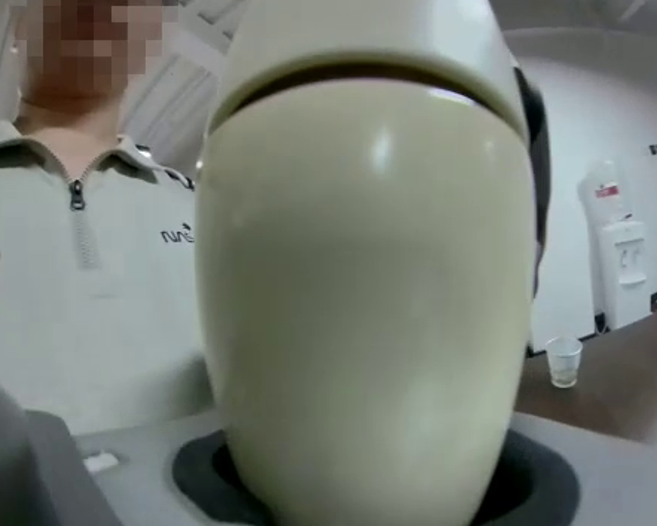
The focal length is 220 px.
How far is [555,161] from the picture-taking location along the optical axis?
95.2 centimetres

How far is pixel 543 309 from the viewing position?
42.37 inches

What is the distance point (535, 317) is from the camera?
3.605ft

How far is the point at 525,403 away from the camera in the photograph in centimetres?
29.6
